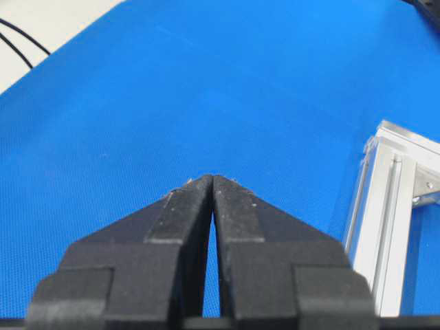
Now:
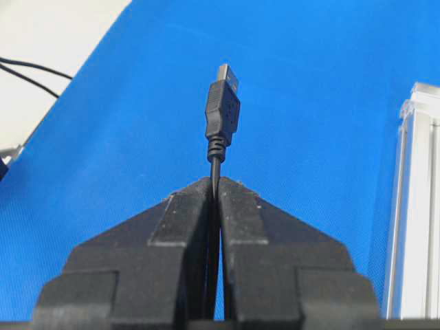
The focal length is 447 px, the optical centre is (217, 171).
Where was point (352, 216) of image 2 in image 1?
hidden
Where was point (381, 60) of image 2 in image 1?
[353, 98]
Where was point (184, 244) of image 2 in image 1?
on the gripper
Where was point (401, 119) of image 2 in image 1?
[364, 153]
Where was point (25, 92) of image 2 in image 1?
[0, 55]
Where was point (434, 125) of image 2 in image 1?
[395, 161]
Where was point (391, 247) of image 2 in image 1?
hidden
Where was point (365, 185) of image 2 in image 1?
[322, 207]
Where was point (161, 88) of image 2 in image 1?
[140, 78]
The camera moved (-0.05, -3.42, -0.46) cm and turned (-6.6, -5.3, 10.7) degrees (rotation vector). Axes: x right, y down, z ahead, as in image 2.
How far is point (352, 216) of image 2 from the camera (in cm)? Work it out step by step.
In image 1: hidden, so can't triangulate
Depth by eye: about 27.5 cm
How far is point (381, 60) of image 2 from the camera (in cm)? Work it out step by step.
In image 1: (353, 98)
Lens distortion: small
Without the rotation = (353, 98) rotated by (6.6, 5.3, -10.7) degrees = (382, 11)
Shift in y = 11 - 60 = -49 px
Pixels from centre = 11 - 171 = -160 px
Depth = (focal length * move down - pixels from centre * move ahead) / shift = (447 * (-3.42) - (-160) * (-0.46)) / (-49) = (-1528.74 - 73.6) / (-49) = -1602.34 / (-49) = 32.7 cm
